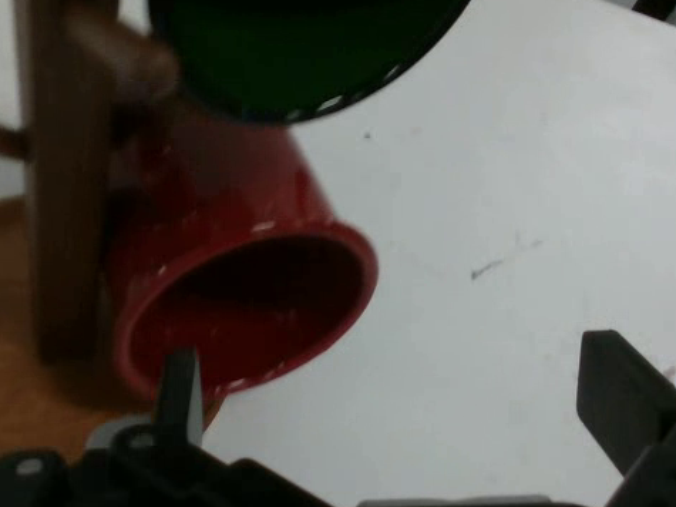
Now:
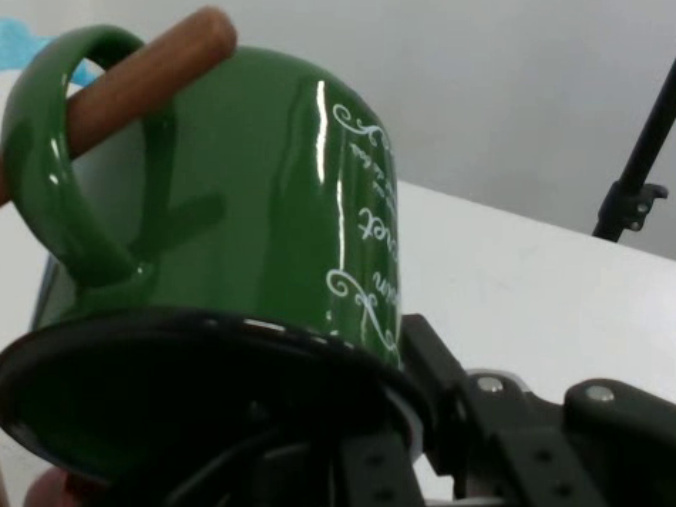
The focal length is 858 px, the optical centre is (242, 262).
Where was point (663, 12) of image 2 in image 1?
out of view
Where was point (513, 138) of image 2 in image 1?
out of view
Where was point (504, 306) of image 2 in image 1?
[464, 37]
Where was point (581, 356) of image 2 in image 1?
[530, 82]
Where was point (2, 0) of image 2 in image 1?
out of view
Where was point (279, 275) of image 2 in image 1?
out of view
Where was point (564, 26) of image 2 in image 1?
out of view
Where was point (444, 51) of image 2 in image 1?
out of view
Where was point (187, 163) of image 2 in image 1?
out of view
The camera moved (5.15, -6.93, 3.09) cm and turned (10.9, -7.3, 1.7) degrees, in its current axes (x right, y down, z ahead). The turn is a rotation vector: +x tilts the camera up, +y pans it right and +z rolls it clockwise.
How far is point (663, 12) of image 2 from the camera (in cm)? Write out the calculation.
Match in image 1: out of view, so can't triangulate
Depth by eye ~ 85.2 cm
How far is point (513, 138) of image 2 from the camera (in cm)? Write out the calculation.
Match in image 1: out of view, so can't triangulate
Depth by eye ~ 99.7 cm
